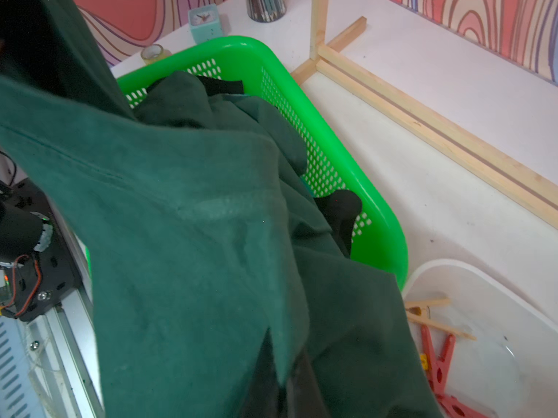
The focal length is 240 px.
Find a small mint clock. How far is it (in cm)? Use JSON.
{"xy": [204, 16], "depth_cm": 48.5}
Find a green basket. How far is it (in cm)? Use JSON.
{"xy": [230, 58], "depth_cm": 35.7}
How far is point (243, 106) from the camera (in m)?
0.28
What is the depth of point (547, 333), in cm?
21.4
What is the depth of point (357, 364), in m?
0.13
